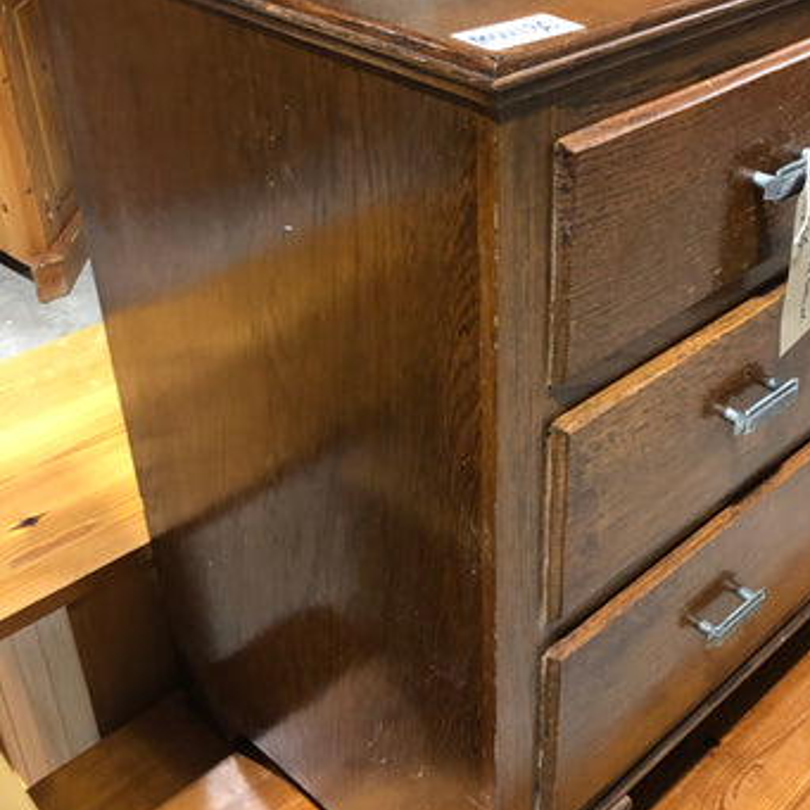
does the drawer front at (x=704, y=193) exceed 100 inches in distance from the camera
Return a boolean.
False
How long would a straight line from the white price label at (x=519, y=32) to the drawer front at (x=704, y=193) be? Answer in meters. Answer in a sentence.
The real-world distance between the white price label at (x=519, y=32) and the drawer front at (x=704, y=193) is approximately 0.194 meters.
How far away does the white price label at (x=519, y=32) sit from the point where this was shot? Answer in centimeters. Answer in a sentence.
From the lens, the white price label at (x=519, y=32) is about 94.9 centimeters away.
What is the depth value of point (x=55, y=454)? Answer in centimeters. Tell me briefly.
Point (x=55, y=454) is at a depth of 160.7 centimeters.
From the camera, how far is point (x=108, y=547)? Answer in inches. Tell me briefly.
The range from the camera to point (x=108, y=547) is 57.5 inches.
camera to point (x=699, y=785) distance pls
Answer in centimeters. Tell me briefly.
From the lens, point (x=699, y=785) is about 150.5 centimeters away.
